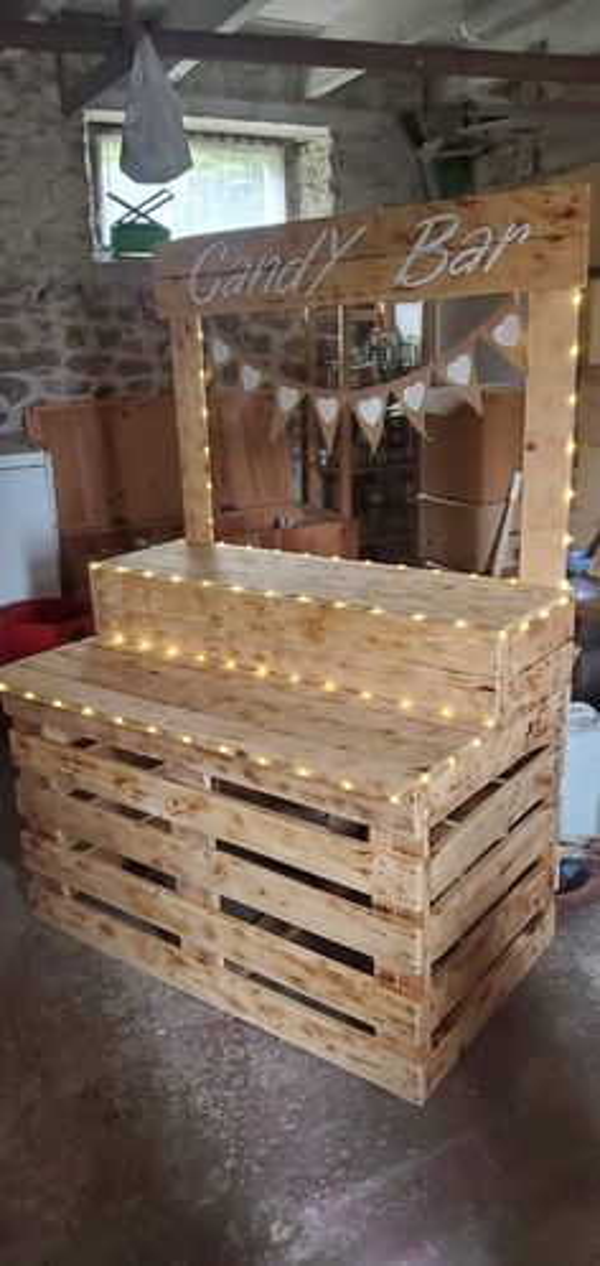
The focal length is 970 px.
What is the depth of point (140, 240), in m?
4.492
